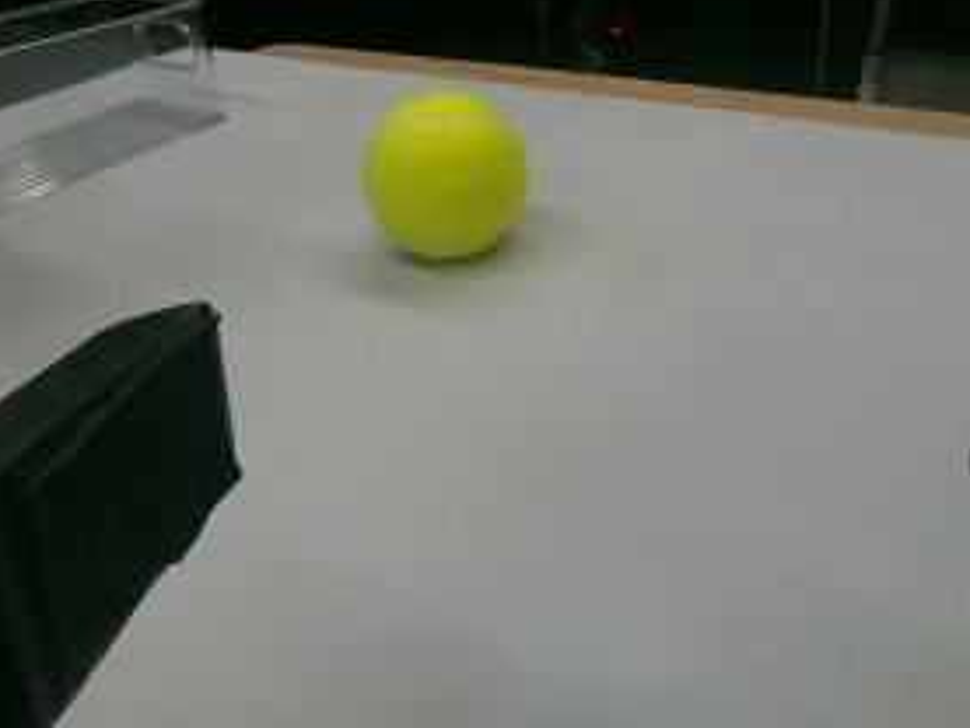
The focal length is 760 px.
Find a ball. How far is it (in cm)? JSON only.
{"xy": [442, 152], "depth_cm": 27.6}
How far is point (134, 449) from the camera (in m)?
0.069
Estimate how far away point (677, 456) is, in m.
0.215
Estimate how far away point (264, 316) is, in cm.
28.7
